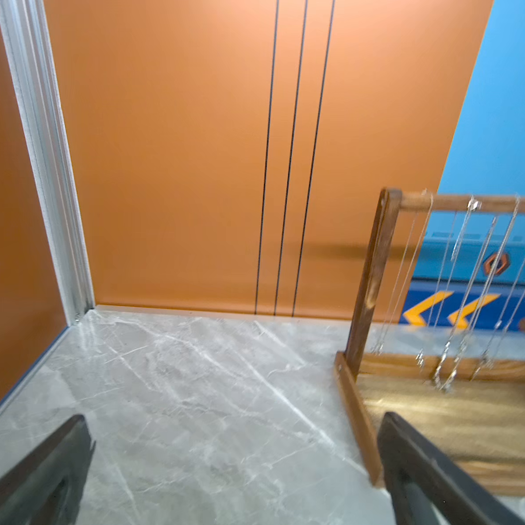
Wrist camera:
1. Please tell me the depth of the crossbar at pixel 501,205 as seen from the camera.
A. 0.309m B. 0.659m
A
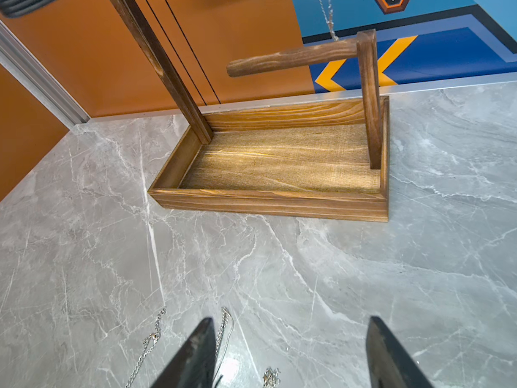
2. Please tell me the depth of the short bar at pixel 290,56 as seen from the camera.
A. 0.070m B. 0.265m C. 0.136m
B
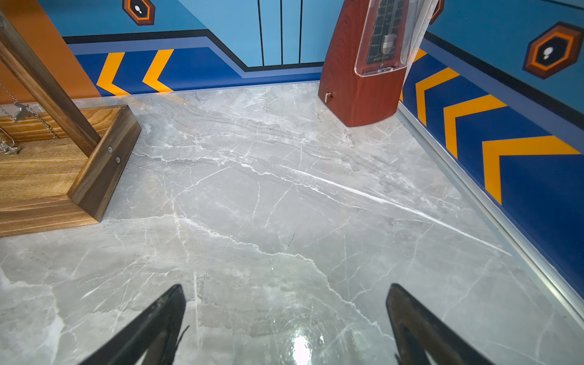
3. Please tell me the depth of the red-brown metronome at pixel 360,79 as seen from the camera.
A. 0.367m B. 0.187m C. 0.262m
C
